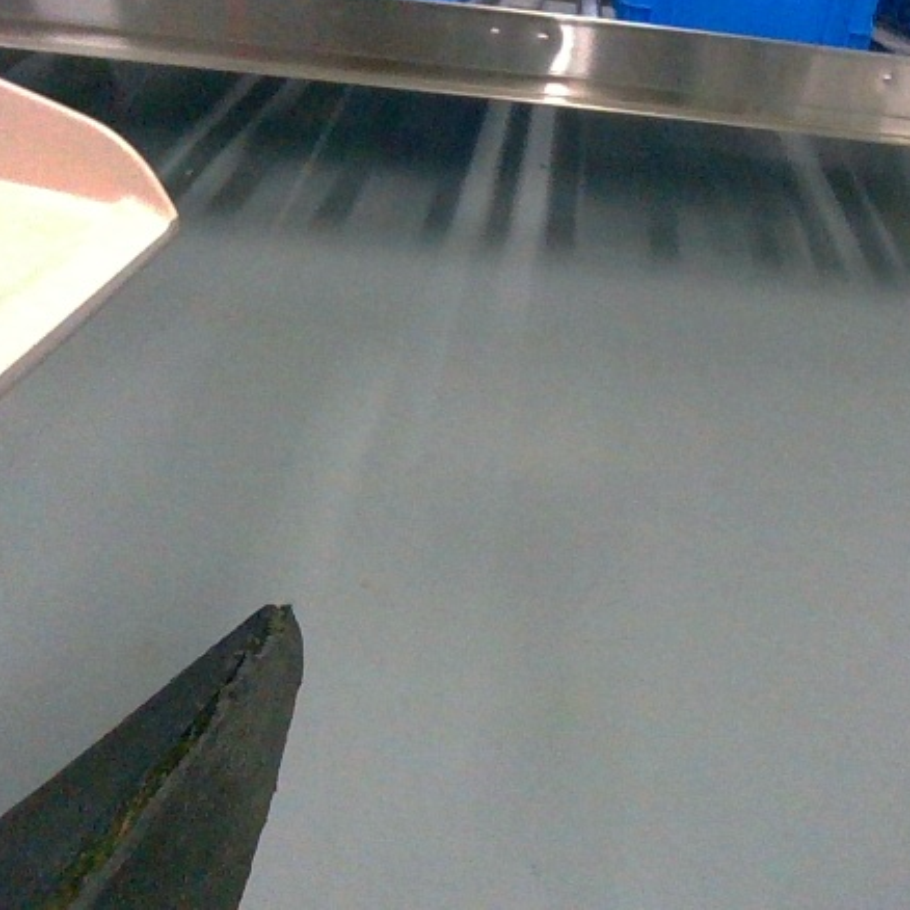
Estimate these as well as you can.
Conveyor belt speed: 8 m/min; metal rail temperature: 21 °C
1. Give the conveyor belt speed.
8 m/min
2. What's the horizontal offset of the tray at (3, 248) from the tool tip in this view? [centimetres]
20.3 left
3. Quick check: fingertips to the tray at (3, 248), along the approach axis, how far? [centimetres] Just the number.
19.8
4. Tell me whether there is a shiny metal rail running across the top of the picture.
Yes, there is.
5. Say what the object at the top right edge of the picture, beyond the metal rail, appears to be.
It appears to be a blue plastic bin or crate, only partly in view.
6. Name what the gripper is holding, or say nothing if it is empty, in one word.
Nothing
